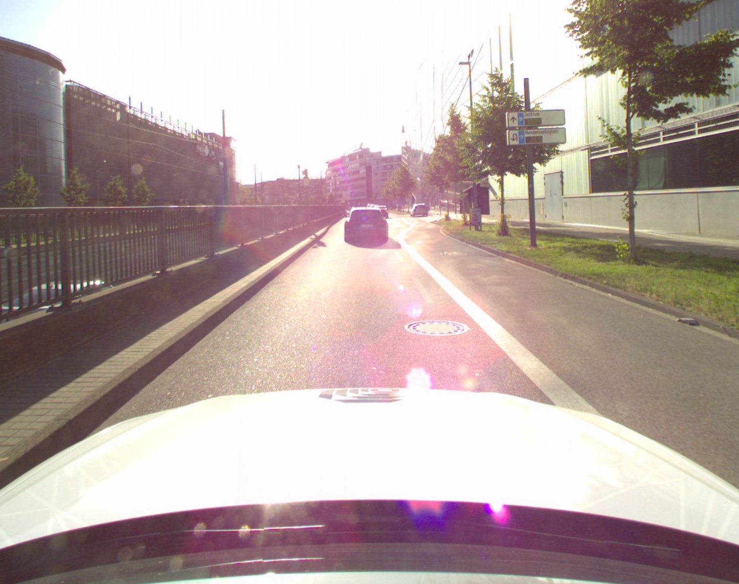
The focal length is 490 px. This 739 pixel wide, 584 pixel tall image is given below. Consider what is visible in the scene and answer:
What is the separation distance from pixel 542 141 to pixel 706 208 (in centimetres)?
565

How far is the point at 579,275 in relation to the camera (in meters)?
9.67

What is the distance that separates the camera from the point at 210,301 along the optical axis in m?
7.25

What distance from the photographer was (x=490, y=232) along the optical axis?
73.9ft

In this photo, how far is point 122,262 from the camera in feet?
20.1

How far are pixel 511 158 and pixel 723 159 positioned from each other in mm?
8964

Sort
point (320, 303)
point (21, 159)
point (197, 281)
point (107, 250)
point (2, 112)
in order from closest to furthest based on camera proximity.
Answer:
point (107, 250) < point (320, 303) < point (197, 281) < point (2, 112) < point (21, 159)

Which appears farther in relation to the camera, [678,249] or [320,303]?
[678,249]

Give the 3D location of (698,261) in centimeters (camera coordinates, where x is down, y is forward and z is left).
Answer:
(-66, 1028, -663)

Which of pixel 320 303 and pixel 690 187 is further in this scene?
pixel 690 187

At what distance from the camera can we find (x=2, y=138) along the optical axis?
59.4 metres

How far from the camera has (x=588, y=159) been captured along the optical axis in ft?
76.6

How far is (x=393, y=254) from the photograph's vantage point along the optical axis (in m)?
15.2

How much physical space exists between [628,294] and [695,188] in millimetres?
11183

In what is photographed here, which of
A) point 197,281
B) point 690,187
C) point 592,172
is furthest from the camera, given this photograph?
point 592,172

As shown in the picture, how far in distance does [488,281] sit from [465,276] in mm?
751

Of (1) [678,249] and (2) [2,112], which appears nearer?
(1) [678,249]

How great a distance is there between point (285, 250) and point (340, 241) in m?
5.74

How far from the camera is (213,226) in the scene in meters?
9.70

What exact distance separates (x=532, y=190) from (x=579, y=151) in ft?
23.2

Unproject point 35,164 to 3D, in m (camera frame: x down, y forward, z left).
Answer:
(-17.52, 65.44, 47.02)

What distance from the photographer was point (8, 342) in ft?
13.2

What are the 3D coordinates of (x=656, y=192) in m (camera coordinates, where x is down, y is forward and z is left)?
(-3.69, 18.30, -10.59)
